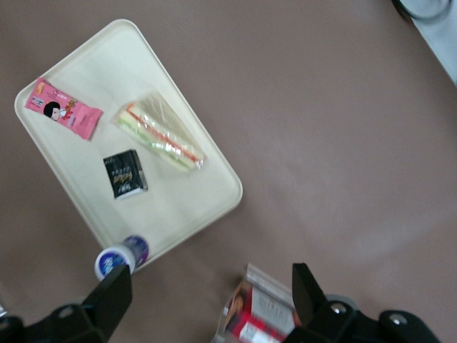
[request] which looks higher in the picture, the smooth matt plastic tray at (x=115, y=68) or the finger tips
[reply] the smooth matt plastic tray at (x=115, y=68)
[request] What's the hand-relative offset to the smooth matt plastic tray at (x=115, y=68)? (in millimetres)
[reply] left by 196 millimeters / up by 192 millimeters / forward by 351 millimeters
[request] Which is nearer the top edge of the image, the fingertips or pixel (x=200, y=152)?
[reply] pixel (x=200, y=152)
